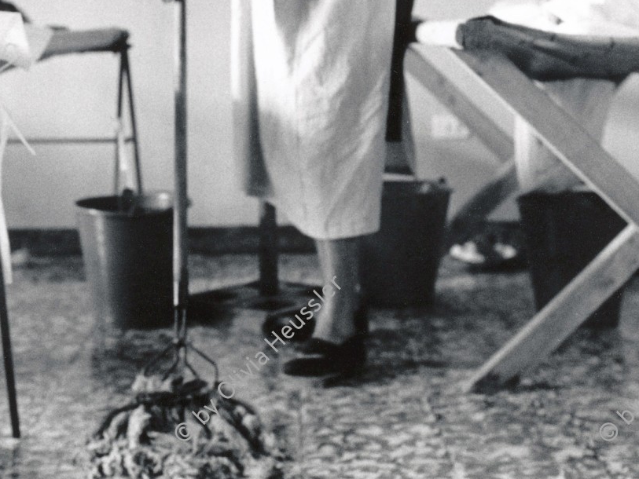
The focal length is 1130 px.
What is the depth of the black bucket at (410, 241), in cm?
273.4
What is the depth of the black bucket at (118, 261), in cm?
257.6
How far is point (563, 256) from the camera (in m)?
2.41
